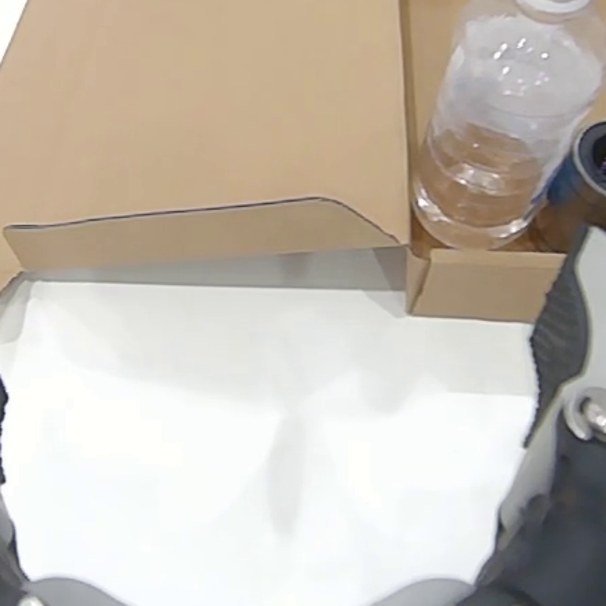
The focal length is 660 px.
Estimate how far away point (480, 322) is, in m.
0.34
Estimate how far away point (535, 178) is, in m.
0.30
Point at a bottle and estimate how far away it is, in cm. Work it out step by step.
Position in the image: (525, 77)
Edge pixels: (450, 60), (592, 103)
Apparent span = √((592 - 450)² + (103 - 60)²) = 148 px
Physical span ≈ 5.9 cm
Distance from the camera = focal length · physical span / apparent span = 660 · 5.9 / 148 = 26.3 cm
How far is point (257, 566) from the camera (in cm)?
29.0
